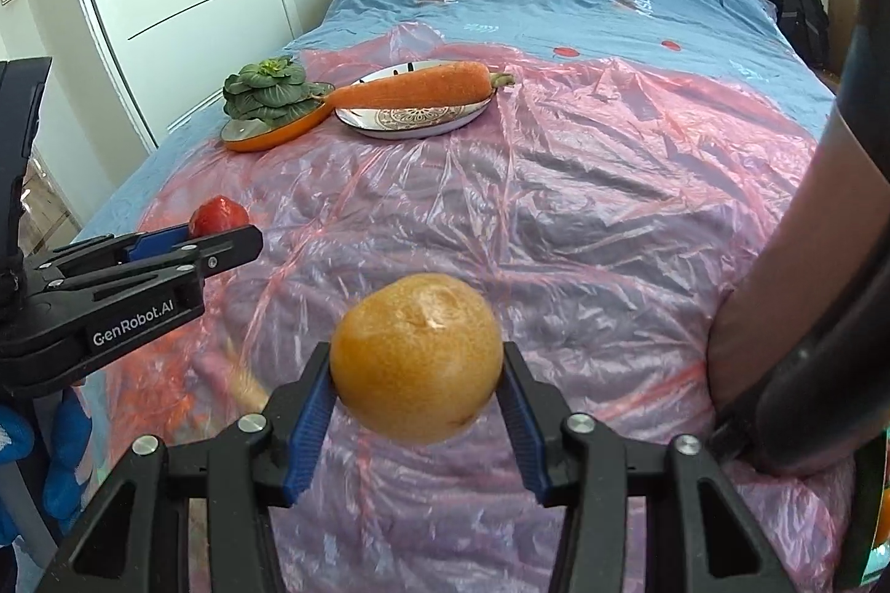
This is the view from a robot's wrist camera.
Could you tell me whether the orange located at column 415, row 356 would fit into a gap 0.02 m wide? no
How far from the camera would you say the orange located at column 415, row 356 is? Estimated at 9 cm.
